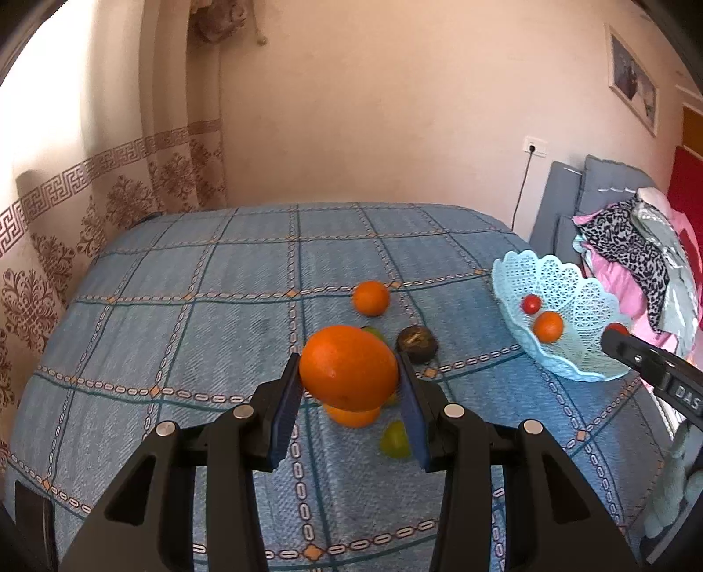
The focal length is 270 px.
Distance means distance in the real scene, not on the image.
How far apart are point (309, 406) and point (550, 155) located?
170.9 centimetres

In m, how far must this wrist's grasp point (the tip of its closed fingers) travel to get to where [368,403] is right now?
0.030

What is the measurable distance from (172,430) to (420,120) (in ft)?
4.104

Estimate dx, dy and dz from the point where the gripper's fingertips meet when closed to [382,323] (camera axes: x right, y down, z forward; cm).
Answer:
(3.6, -0.1, 15.1)

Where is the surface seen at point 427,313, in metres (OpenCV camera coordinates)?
(0.088, 0.025, 0.294)

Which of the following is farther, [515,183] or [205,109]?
[515,183]

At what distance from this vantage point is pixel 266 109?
87.2 centimetres

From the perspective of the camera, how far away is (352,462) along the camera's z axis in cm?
16.9

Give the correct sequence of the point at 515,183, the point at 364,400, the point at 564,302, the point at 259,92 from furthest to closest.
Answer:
the point at 515,183, the point at 259,92, the point at 564,302, the point at 364,400

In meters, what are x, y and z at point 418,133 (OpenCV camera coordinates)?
(0.307, -0.687, 1.008)

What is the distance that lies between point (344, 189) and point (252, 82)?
633 millimetres

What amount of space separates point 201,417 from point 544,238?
1.745 meters

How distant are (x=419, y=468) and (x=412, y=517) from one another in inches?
1.58

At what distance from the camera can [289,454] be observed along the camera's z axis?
0.556ft

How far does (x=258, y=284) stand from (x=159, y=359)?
149mm

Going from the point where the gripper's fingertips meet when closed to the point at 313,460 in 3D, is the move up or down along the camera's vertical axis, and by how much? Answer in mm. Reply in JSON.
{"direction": "down", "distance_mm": 88}

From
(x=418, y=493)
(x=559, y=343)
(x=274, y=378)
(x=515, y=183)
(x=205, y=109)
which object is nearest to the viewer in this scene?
(x=418, y=493)

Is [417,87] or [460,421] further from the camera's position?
[417,87]

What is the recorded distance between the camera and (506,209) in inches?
50.42

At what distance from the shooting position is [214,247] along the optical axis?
14.35 inches

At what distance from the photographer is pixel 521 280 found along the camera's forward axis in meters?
0.311

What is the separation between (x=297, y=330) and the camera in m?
0.266

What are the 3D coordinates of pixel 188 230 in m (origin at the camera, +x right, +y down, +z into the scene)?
(-0.284, -0.108, 0.410)

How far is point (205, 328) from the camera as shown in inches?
9.86

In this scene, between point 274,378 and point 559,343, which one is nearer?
point 274,378

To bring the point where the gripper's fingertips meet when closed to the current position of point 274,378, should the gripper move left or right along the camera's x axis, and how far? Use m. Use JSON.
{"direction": "left", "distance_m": 0.064}

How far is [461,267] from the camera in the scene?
0.365m
